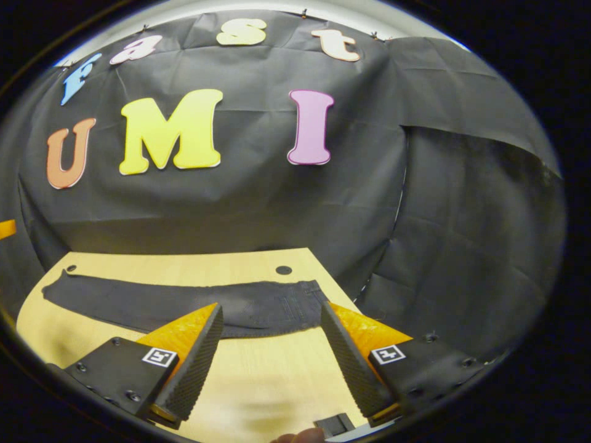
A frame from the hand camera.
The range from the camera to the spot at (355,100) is sixty centimetres.
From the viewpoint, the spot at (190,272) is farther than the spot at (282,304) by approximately ten centimetres.
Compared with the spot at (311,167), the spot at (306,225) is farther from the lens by eleven centimetres.
